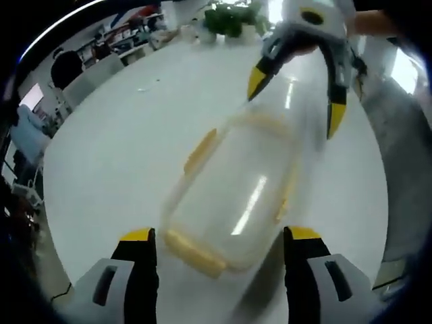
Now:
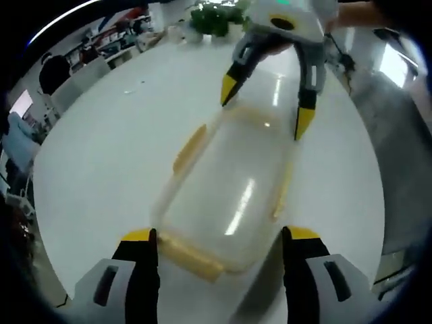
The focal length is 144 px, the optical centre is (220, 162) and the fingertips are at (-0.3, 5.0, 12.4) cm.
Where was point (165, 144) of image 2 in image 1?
[176, 145]
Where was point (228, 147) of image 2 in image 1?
[237, 150]
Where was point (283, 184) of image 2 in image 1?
[288, 187]
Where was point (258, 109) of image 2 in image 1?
[269, 113]
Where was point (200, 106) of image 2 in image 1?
[213, 108]
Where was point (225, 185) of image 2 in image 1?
[234, 186]
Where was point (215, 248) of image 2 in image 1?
[220, 246]
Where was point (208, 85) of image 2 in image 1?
[221, 86]
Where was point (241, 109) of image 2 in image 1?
[253, 112]
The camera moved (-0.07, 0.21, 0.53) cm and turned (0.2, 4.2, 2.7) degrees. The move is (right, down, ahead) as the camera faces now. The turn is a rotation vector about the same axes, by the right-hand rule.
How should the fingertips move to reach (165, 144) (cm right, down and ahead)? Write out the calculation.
Same point in image 1: (176, 145)
Lens distortion: small
Without the rotation = (176, 145) rotated by (-0.2, -4.2, -2.7) degrees = (163, 147)
Shift in y = 147 − 144 = 3 px, too small to triangulate
Depth ≈ 17.6 cm
Right of the camera ≈ -7.2 cm
Down from the camera ≈ -2.3 cm
Offset = (right, down, depth) − fingertips = (-7.2, -2.3, 17.6) − (-0.3, 5.0, 12.4) = (-6.9, -7.3, 5.2) cm
Is that point where the fingertips would close? no
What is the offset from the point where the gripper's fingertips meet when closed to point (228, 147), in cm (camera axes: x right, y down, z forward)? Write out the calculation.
Same point in image 1: (237, 150)
Lens distortion: small
Without the rotation = (237, 150) rotated by (-0.2, -4.2, -2.7) degrees = (226, 150)
Shift in y = 150 − 147 = 3 px, too small to triangulate
Depth ≈ 16.9 cm
Right of the camera = (x − centre x) × depth ÷ focal length = (228 − 220) × 16.9 ÷ 144 = 0.9 cm
Down from the camera = (y − centre y) × depth ÷ focal length = (147 − 162) × 16.9 ÷ 144 = -1.8 cm
Offset = (right, down, depth) − fingertips = (0.9, -1.8, 16.9) − (-0.3, 5.0, 12.4) = (1.2, -6.8, 4.5) cm
Is that point where the fingertips would close? no
